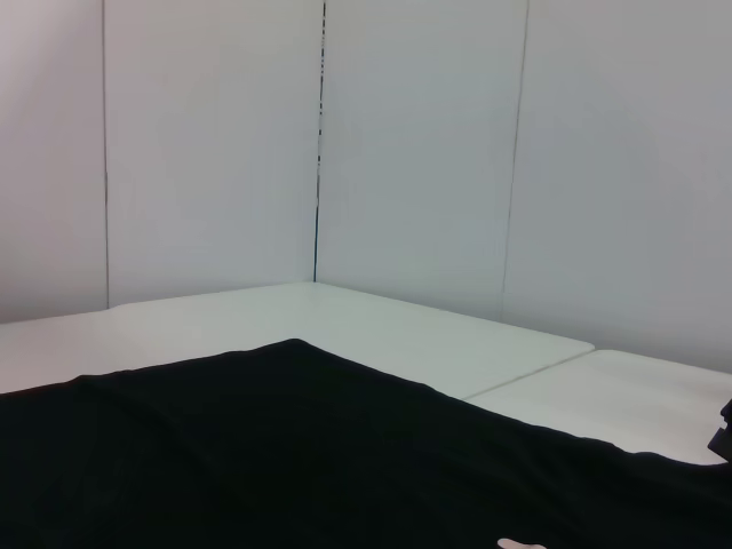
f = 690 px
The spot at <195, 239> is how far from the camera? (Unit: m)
The spot at <195, 239> sits about 1.163 m away.
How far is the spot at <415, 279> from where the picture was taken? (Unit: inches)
Looks like 47.2 in.
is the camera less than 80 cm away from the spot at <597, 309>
No.
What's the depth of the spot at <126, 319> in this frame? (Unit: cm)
Somewhere near 97.7 cm.
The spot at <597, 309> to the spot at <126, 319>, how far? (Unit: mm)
Best guess: 668 mm.
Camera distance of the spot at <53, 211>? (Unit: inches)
The camera is 39.5 in from the spot at <53, 211>.
